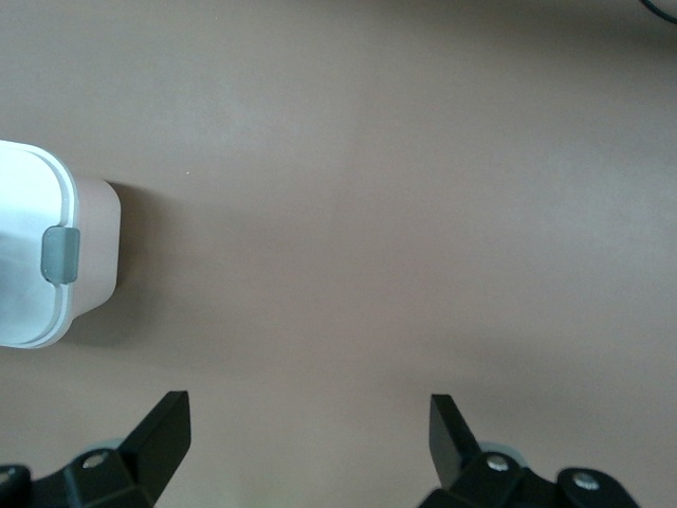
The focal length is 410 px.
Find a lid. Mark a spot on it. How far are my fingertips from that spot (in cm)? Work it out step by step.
Where the fingertips would meet: pixel (314, 404), depth ≈ 16.4 cm
Lid: pixel (38, 198), depth ≈ 45.4 cm
Forward = object depth - fingertip depth = 45.4 - 16.4 = 29.0 cm
Right of the fingertips ≈ -32.8 cm
Down from the fingertips ≈ -12.4 cm
Distance = √(forward² + right² + down²) = √(29.0² + (-32.8)² + (-12.4)²) = 45.5 cm
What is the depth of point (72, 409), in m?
0.651
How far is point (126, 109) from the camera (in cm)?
59.3
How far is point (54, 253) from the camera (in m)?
0.452
